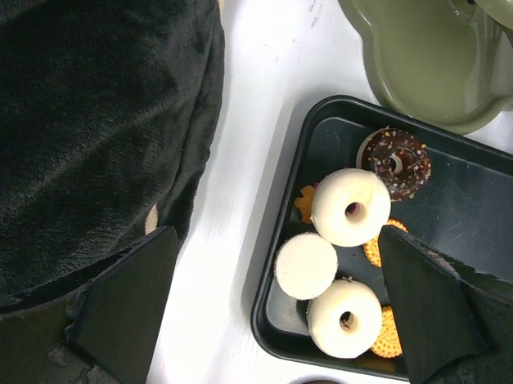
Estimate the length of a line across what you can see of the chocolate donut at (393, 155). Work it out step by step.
Real span: about 6.5 cm
Opposite edges: (369, 135), (420, 185)
Span in the image = sqrt((420 - 369)^2 + (185 - 135)^2) = 71 px
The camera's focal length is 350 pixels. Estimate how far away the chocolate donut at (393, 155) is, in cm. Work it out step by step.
Depth = focal length * real span / span in the image = 350 * 6.5 / 71 = 32.0 cm
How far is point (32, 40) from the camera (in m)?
0.126
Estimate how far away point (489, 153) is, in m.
0.348
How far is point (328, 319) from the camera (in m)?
0.307
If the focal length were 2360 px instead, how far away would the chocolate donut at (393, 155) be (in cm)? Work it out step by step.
Depth = focal length * real span / span in the image = 2360 * 6.5 / 71 = 216.1 cm
